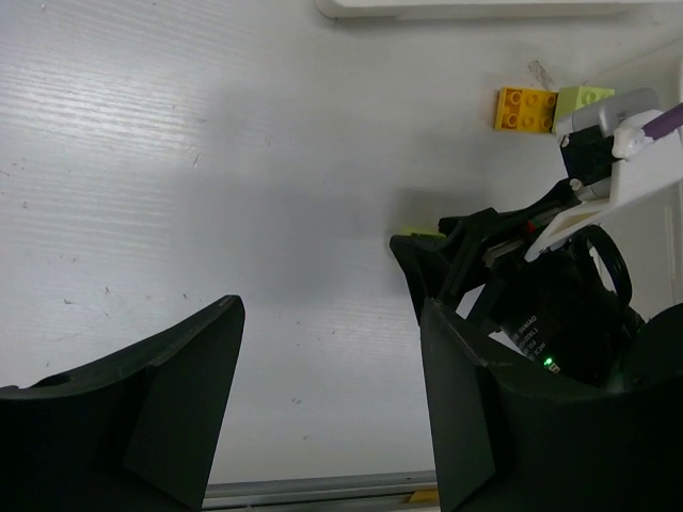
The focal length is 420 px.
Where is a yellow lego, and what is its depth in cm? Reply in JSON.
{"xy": [525, 109], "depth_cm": 32.0}
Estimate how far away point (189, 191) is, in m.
0.287
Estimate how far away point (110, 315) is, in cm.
29.5
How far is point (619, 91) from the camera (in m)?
0.357
